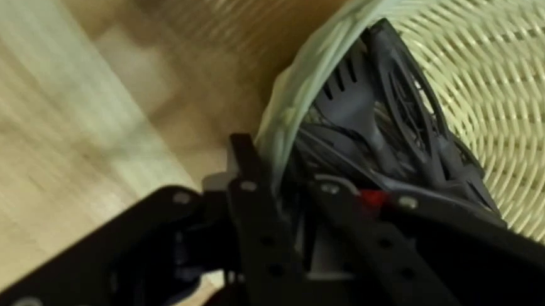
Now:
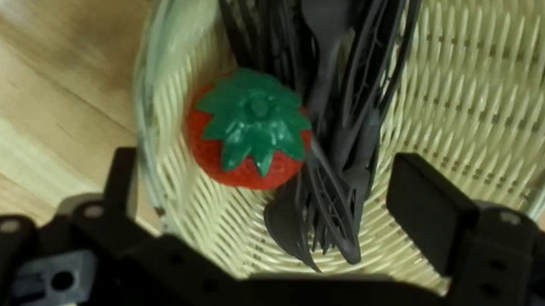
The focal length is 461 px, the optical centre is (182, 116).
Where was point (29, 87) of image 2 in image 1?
out of view
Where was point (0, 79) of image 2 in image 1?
out of view
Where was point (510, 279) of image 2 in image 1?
on the gripper
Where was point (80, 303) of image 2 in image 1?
on the gripper
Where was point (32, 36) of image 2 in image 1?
out of view
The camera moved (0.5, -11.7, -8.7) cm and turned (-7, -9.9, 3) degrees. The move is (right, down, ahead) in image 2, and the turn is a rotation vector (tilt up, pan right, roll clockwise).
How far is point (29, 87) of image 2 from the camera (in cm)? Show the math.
In image 1: out of view, so can't triangulate
Depth ≈ 19.4 cm
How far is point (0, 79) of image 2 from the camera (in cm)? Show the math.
In image 1: out of view, so can't triangulate
Depth ≈ 19.1 cm
